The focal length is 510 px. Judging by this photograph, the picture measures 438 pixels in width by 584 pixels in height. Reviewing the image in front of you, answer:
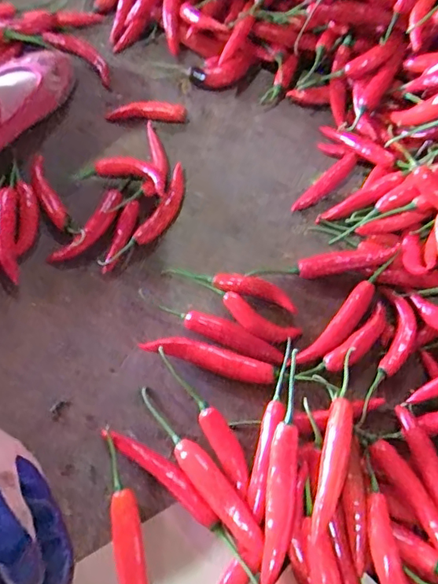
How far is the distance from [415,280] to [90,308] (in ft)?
1.13

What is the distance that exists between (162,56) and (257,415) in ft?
1.58

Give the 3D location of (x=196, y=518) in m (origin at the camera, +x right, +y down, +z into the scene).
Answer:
(-0.020, 0.198, 0.448)

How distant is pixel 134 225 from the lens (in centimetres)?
56.5

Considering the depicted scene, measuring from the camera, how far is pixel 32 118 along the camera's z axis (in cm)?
61.9

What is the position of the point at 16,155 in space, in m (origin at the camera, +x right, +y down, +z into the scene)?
(-0.235, -0.159, 0.597)

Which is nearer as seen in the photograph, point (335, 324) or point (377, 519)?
point (377, 519)

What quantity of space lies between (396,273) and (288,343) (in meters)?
0.15

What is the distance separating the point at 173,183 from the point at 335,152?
19.8cm

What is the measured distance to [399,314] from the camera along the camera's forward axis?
1.695ft

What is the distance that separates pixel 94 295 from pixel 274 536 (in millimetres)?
288

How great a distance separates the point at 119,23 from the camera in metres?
0.70

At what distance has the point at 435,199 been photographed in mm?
512

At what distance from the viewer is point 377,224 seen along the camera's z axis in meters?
0.55

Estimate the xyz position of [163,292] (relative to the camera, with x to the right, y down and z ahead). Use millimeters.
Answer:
(-58, 0, 539)

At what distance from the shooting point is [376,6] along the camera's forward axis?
21.34 inches

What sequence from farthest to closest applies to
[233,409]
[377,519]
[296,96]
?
[296,96]
[233,409]
[377,519]

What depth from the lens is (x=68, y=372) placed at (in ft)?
1.67

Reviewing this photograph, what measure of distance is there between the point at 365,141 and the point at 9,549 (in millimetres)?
529

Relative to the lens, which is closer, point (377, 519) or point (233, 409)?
point (377, 519)

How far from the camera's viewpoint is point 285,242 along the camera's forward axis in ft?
1.88

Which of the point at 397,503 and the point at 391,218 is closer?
the point at 397,503

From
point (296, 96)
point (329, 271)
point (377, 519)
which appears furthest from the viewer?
point (296, 96)
